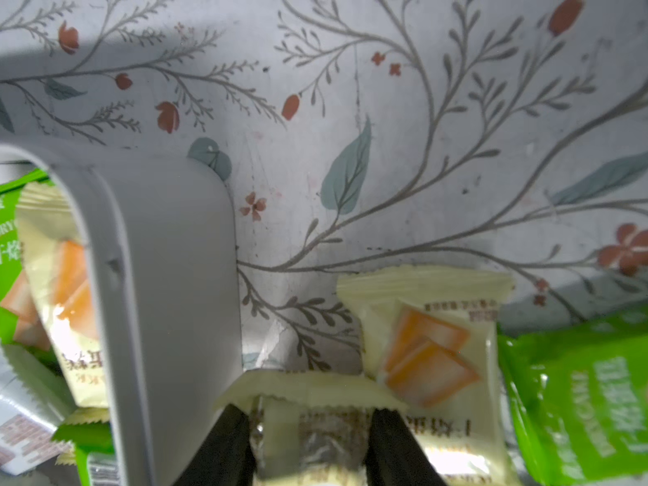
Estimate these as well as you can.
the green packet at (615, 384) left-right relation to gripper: right
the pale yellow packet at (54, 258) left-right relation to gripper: left
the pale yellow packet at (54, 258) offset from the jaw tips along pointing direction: 1.1 cm
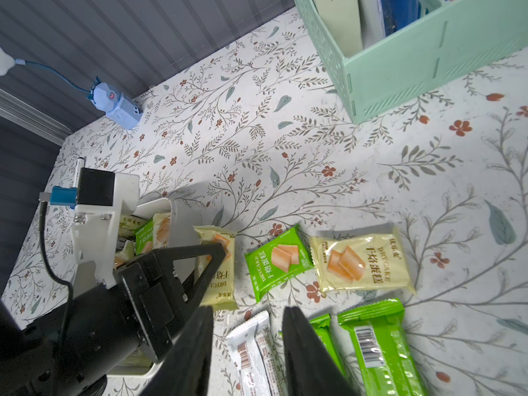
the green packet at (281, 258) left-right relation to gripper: right
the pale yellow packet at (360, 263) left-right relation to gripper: right
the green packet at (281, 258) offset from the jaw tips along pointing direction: 13.1 cm
